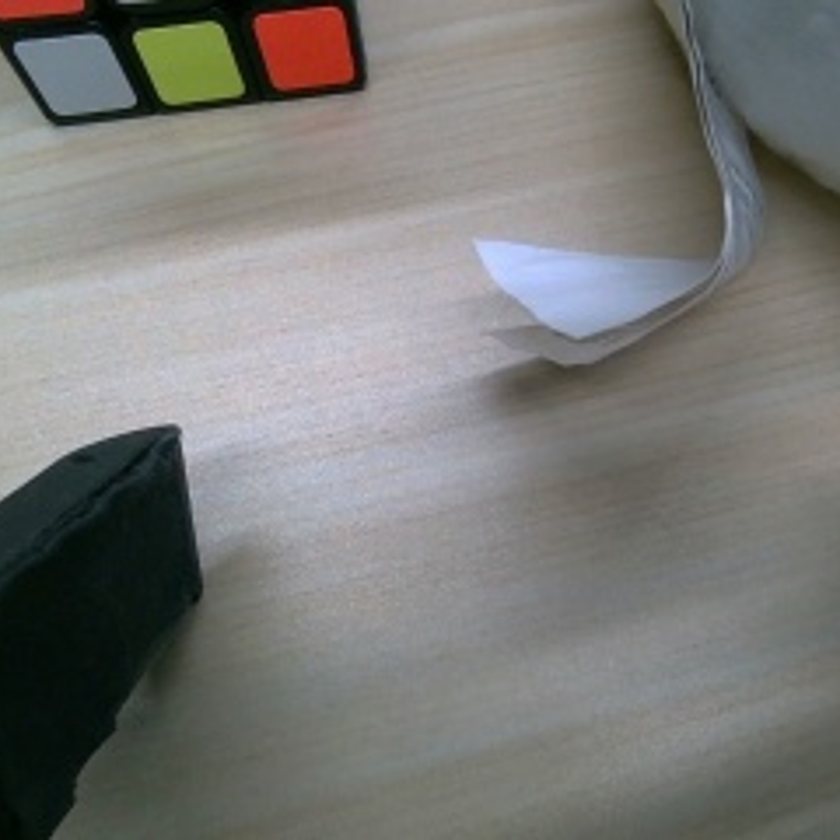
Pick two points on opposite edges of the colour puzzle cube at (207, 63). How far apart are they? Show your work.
Real size ≈ 5.5 cm
Edge pixels: (12, 63), (362, 63)
Apparent size = 362 − 12 = 350 px
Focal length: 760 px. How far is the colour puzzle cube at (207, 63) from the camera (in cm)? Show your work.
Depth = focal length × real size ÷ apparent size = 760 × 5.5 ÷ 350 = 11.9 cm
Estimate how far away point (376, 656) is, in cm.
9.4
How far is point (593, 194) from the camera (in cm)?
12.6
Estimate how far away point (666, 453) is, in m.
0.11
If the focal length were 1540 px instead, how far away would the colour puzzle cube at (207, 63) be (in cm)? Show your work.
Depth = focal length × real size ÷ apparent size = 1540 × 5.5 ÷ 350 = 24.2 cm
